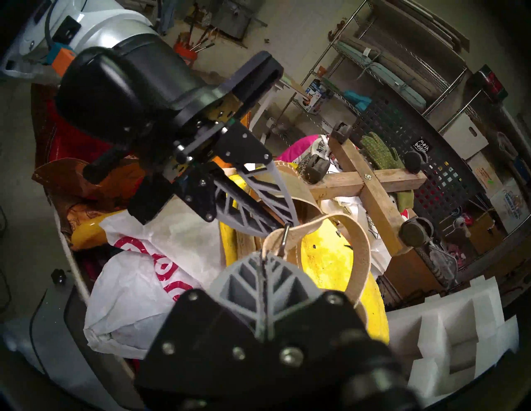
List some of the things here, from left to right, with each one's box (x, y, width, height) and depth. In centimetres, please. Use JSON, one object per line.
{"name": "brown leather piece", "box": [32, 158, 113, 44], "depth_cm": 19.0}
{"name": "white plastic bag", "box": [84, 251, 115, 108], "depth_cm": 17.3}
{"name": "white plastic bag", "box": [100, 197, 124, 91], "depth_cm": 21.7}
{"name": "wooden cross with casters", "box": [309, 137, 117, 119], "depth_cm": 40.6}
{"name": "black plastic crate", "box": [352, 86, 130, 143], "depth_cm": 55.6}
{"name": "green knit glove", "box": [361, 132, 43, 37], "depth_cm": 49.3}

